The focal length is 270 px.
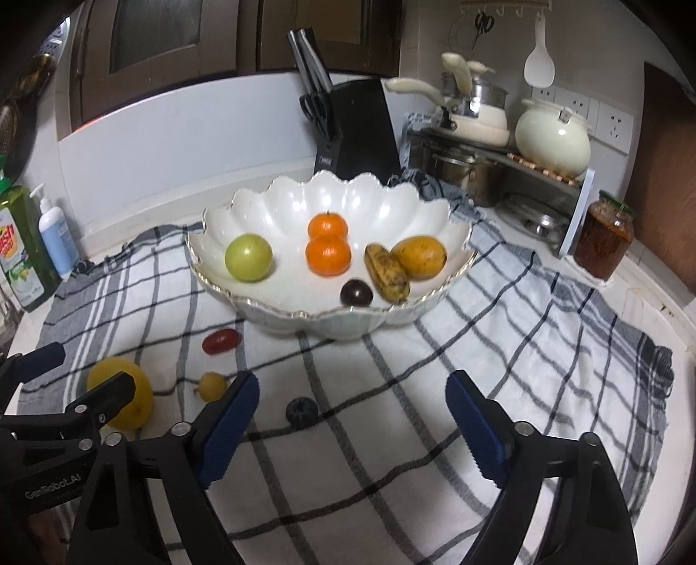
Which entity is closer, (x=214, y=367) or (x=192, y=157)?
(x=214, y=367)

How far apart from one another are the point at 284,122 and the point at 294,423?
507mm

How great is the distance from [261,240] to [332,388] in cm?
15.6

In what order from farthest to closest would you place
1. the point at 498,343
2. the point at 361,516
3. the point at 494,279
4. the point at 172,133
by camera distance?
1. the point at 172,133
2. the point at 494,279
3. the point at 498,343
4. the point at 361,516

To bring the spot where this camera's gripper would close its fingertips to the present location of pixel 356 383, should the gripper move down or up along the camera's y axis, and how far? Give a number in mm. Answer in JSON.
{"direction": "down", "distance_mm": 26}

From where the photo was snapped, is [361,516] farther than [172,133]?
No

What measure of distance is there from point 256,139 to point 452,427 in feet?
1.744

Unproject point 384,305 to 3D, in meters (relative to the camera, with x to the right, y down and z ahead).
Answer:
(0.029, 0.006, 0.239)

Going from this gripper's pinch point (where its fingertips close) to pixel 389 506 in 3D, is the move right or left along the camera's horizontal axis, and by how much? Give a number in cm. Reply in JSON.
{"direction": "right", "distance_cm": 2.1}

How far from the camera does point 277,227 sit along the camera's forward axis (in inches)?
13.35

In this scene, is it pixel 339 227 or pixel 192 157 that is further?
pixel 192 157

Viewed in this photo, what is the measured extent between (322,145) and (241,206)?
230 mm

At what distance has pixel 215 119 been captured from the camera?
354 mm

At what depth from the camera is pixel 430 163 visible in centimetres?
48.5

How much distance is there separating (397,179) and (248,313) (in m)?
0.437

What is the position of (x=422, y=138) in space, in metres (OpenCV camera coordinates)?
(0.152, -0.343, 0.488)

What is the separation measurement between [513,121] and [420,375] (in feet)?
2.079

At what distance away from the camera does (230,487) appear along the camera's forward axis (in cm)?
12.4

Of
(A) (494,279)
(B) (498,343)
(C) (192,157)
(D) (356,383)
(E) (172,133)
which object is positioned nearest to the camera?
(D) (356,383)

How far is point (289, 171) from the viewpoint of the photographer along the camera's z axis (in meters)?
0.484

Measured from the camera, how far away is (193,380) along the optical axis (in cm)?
17.9

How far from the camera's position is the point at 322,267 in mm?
262

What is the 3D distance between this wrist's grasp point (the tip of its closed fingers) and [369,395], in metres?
0.066

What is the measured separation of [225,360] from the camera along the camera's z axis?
7.87 inches

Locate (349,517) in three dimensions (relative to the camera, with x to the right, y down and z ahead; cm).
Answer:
(-0.1, 12.7, 11.8)

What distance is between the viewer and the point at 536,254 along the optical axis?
309 mm

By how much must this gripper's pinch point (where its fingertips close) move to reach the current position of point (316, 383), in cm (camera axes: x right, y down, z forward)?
(-2.7, 2.6, 6.2)
